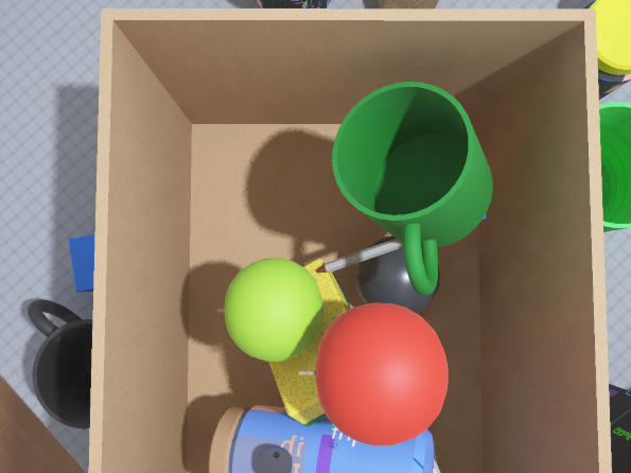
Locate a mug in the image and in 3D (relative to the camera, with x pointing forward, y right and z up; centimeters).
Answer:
(413, 171), at (42.5, 6.6, 4.4)

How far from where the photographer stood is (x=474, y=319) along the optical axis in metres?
0.534

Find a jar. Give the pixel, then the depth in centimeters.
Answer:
(312, 454), 40.0 centimeters

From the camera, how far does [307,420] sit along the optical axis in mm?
405

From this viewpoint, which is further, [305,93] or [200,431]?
[200,431]

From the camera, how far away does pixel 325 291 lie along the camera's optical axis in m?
0.426

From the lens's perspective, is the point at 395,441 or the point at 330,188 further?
the point at 330,188

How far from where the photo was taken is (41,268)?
538 millimetres

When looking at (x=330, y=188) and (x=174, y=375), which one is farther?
(x=330, y=188)

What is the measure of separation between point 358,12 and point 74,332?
0.318 meters

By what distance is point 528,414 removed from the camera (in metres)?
0.414

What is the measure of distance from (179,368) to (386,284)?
17.6cm

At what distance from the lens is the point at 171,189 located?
46.5 cm

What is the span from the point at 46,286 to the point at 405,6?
1.282 ft

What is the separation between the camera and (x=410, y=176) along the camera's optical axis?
16.73 inches

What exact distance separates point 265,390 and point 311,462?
5.40 inches

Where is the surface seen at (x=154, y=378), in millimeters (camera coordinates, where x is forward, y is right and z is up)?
(416, -107, -94)

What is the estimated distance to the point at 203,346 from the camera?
53.1cm

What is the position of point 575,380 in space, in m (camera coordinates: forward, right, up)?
(0.341, 0.141, -0.078)

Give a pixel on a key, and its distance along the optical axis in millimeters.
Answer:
(275, 466), 397 millimeters
